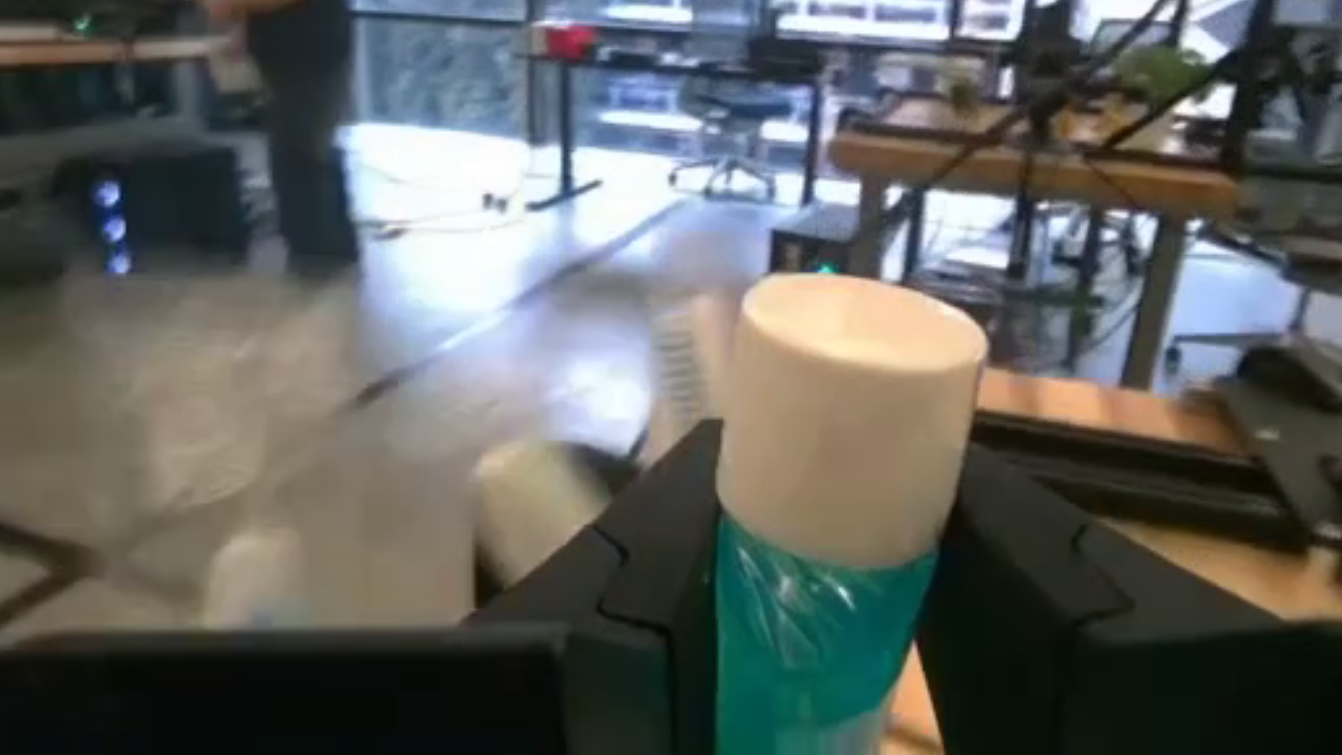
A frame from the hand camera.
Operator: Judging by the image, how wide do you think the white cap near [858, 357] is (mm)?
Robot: About 22 mm.
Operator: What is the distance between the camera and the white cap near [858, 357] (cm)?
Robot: 7.1 cm or so.
